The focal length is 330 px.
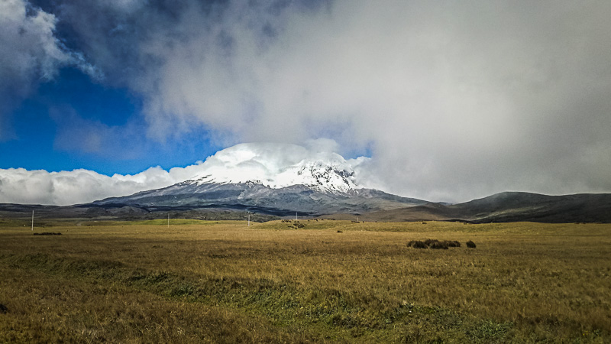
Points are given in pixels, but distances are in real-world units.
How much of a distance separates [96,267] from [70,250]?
15.4 meters

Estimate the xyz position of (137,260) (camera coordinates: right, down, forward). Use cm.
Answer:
(-1464, 770, 2922)

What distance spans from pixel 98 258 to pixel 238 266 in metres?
13.2

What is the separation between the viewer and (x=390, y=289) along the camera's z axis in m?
17.7

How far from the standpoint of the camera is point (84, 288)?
1862cm

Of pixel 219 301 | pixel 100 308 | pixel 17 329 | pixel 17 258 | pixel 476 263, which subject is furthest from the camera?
pixel 17 258

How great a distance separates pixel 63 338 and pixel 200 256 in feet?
75.4

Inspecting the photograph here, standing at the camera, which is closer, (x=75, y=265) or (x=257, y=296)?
(x=257, y=296)

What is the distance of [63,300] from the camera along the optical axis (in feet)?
50.8

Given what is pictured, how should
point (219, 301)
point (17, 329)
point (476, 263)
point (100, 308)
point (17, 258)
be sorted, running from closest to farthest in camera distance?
point (17, 329)
point (100, 308)
point (219, 301)
point (476, 263)
point (17, 258)

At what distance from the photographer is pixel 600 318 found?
1215cm

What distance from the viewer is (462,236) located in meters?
65.9

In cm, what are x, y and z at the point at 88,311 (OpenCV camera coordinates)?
(-880, 566, 1360)

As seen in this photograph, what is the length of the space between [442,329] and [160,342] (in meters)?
9.76

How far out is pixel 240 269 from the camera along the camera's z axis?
80.6 ft

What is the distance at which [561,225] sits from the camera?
70.7m

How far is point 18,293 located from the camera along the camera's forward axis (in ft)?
53.8

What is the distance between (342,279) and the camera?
2045cm

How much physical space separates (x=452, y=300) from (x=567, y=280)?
9223 mm

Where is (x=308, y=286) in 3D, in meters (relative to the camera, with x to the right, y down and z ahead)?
(0.15, 6.21, 18.20)

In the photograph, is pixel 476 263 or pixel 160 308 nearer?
pixel 160 308

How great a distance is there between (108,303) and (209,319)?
5.31m
